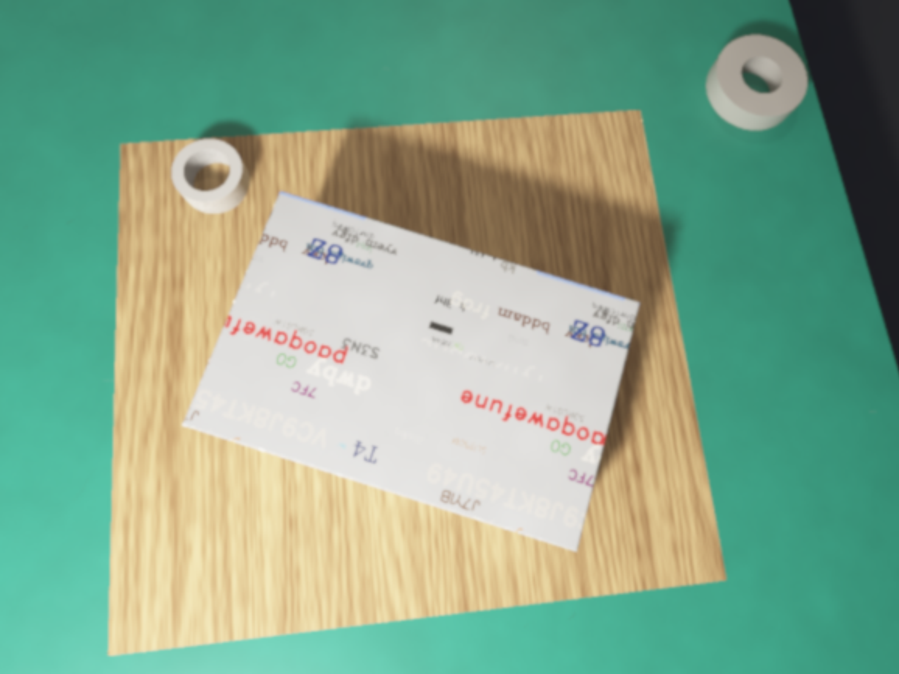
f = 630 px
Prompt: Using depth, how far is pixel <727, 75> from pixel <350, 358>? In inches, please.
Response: 13.9 inches

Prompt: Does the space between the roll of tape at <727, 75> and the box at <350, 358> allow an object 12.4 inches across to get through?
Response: Nope

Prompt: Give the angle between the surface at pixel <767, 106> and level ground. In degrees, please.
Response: 0 deg

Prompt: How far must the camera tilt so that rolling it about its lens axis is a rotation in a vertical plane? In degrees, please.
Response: 77 deg

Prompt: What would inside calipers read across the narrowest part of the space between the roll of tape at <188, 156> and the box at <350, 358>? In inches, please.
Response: 1.9 inches

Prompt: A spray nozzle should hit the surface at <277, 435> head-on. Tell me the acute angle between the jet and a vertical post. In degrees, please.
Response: 0 deg

